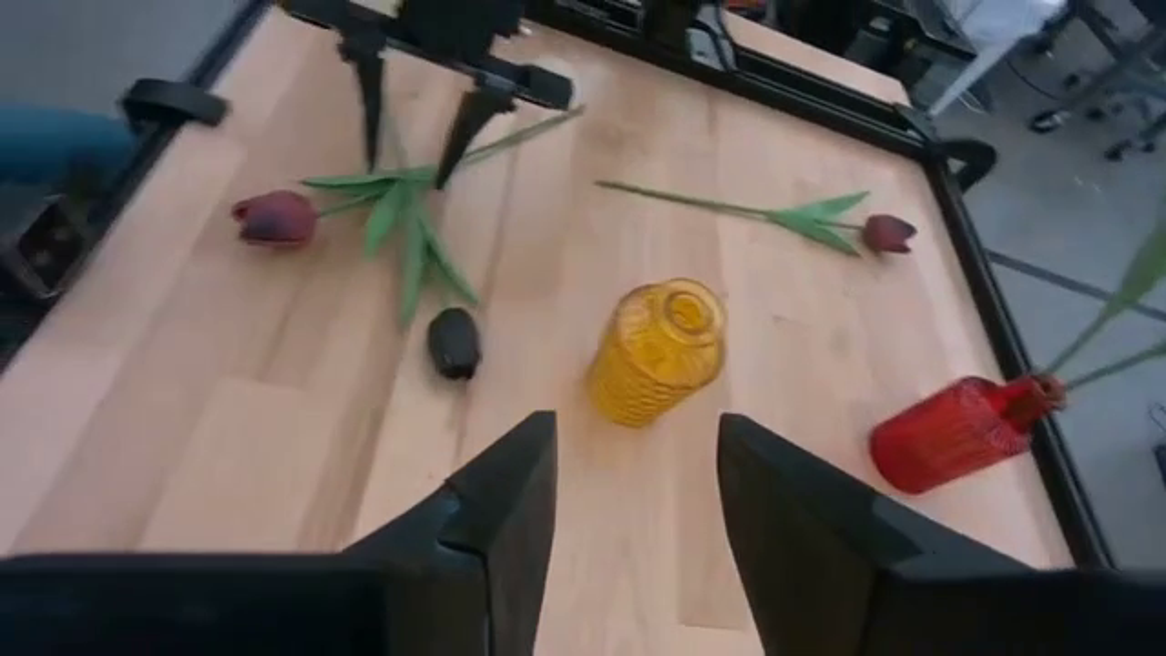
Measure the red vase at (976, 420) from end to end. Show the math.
Actual size ≈ 13.1 cm
Opposite edges: (874, 462), (1062, 387)
Size in the image = √((1062 − 874)² + (462 − 387)²) = 202 px
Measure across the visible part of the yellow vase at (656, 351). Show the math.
Actual size ≈ 6.7 cm
Opposite edges: (621, 300), (686, 395)
Size in the image = √((686 − 621)² + (395 − 300)²) = 115 px
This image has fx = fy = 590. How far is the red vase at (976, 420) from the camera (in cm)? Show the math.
Distance = focal length × actual size / size in the image = 590 × 13.1 / 202 = 38.3 cm
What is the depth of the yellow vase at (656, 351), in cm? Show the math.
Distance = focal length × actual size / size in the image = 590 × 6.7 / 115 = 34.4 cm
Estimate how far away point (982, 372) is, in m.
0.553
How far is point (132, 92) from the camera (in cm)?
40.6
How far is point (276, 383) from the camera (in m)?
0.338
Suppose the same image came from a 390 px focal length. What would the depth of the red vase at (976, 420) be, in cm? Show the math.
Distance = focal length × actual size / size in the image = 390 × 13.1 / 202 = 25.3 cm
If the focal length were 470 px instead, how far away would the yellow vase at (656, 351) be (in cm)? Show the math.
Distance = focal length × actual size / size in the image = 470 × 6.7 / 115 = 27.4 cm
